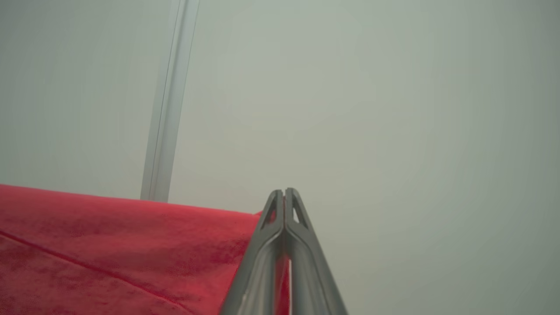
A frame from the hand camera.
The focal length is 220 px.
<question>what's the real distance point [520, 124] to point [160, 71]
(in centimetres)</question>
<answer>67.8 cm</answer>
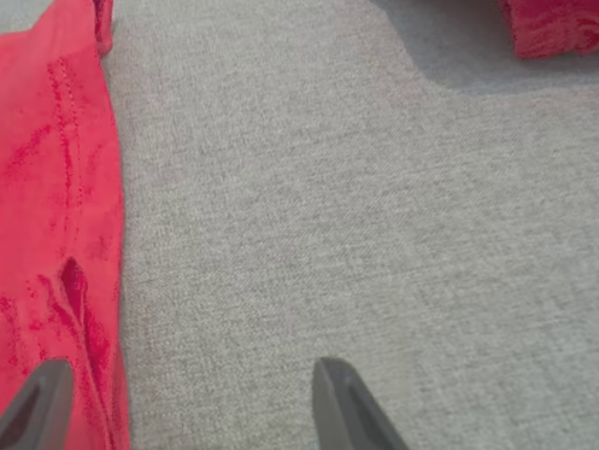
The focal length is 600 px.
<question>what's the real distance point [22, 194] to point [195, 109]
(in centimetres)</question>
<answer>6.7 cm</answer>
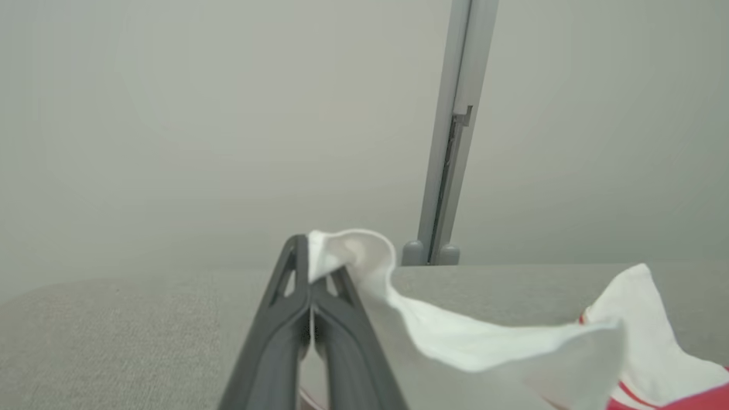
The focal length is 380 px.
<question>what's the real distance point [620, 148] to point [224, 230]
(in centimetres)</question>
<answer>74.1 cm</answer>
